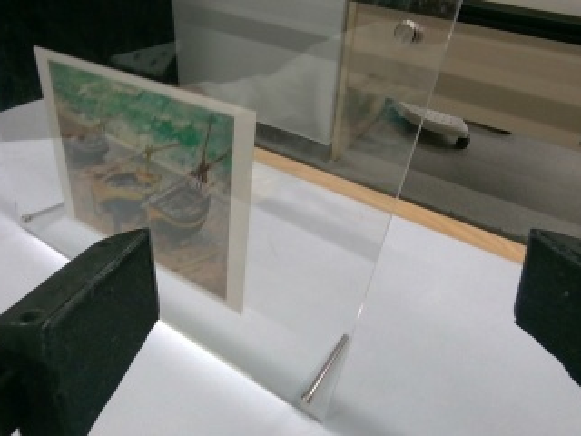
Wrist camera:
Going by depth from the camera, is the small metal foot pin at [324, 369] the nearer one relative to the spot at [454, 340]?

Yes.

